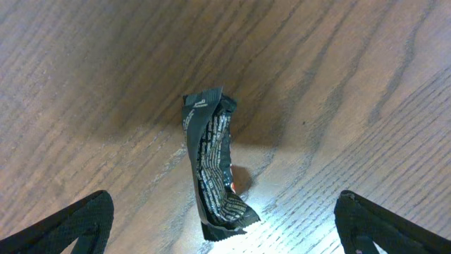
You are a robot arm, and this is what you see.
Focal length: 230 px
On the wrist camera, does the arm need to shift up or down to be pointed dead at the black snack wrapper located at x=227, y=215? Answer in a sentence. I'd say down.
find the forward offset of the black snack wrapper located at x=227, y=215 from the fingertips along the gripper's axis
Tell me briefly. Approximately 0.014 m.
